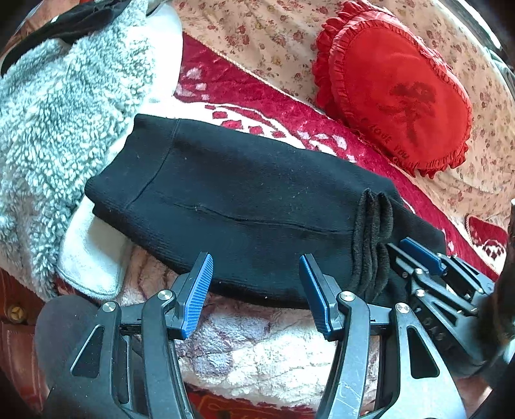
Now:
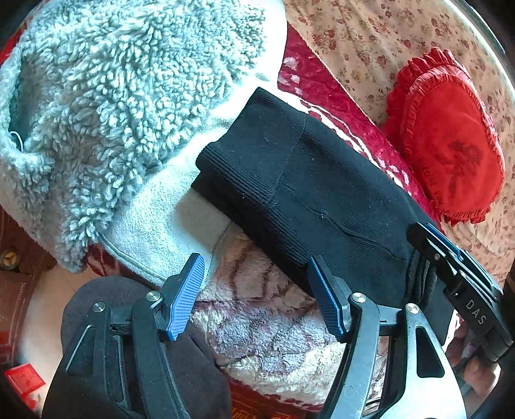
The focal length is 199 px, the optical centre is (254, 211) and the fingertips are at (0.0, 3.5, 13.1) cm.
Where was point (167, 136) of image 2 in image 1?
[74, 181]
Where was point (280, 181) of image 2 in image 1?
[145, 189]
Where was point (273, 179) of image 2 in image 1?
[137, 189]
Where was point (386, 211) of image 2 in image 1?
[289, 183]
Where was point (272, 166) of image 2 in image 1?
[139, 178]
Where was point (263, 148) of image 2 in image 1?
[135, 165]
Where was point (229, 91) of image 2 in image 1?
[122, 125]
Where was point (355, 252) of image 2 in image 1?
[252, 237]
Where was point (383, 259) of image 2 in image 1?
[295, 238]
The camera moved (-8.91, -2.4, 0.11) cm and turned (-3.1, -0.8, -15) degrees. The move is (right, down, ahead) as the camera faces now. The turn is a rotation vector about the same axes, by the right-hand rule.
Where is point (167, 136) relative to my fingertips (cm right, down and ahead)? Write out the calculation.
In image 1: (74, 181)
Lens distortion: too large to triangulate
Depth by eye ≈ 12.3 cm
Right of the camera ≈ -6.2 cm
Down from the camera ≈ -5.2 cm
From the fingertips = (right, down, depth) - fingertips = (-6.2, -5.2, 12.3) - (0.0, 3.5, 13.1) = (-6.2, -8.7, -0.8) cm
Between the fingers? no
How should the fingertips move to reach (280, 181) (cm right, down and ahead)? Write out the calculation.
In image 1: (145, 189)
Lens distortion: too large to triangulate
Depth by eye ≈ 13.3 cm
Right of the camera = (x - centre x) * depth / focal length = (280 - 254) * 13.3 / 199 = 1.7 cm
Down from the camera = (y - centre y) * depth / focal length = (181 - 211) * 13.3 / 199 = -2.0 cm
From the fingertips = (right, down, depth) - fingertips = (1.7, -2.0, 13.3) - (0.0, 3.5, 13.1) = (1.7, -5.5, 0.2) cm
Between the fingers? no
